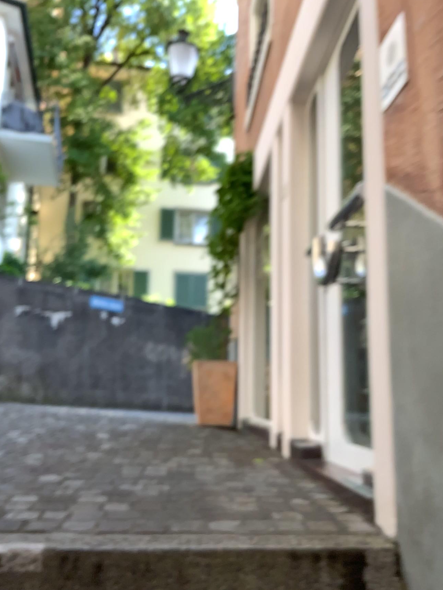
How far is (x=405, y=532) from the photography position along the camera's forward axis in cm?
142

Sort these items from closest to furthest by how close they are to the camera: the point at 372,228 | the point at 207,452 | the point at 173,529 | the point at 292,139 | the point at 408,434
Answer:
the point at 408,434, the point at 173,529, the point at 372,228, the point at 207,452, the point at 292,139

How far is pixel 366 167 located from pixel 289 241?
1.45 meters

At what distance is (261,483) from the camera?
213 cm

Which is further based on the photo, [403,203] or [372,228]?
[372,228]

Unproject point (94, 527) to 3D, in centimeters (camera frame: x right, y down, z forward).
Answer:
(-35, 64, 155)

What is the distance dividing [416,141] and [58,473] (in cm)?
180

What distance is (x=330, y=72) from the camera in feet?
8.86

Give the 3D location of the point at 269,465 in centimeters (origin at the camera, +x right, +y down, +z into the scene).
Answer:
(22, 78, 255)

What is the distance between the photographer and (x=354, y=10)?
7.76 feet

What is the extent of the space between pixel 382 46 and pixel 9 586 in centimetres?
182

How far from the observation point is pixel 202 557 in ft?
4.64

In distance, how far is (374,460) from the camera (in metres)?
1.62

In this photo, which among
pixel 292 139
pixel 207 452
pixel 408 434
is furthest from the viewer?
pixel 292 139

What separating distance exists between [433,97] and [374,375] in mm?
779

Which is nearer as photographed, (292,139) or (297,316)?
(297,316)

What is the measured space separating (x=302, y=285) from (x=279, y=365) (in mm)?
484

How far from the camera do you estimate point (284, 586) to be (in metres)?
1.41

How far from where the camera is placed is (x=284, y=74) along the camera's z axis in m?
3.35

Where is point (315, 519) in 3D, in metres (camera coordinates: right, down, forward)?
(0.28, 0.67, 1.65)

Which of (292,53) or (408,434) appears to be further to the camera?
(292,53)

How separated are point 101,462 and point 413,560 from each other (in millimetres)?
1548

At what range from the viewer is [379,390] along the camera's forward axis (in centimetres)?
161
